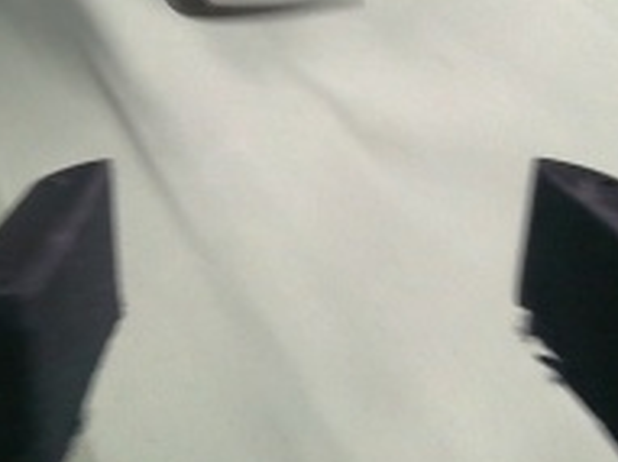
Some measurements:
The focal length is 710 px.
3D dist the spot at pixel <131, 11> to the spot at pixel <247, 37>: 2 inches
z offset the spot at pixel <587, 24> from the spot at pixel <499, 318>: 2 inches
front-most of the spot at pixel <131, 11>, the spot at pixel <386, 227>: The spot at pixel <386, 227>
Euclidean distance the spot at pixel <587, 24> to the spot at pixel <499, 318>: 5 inches
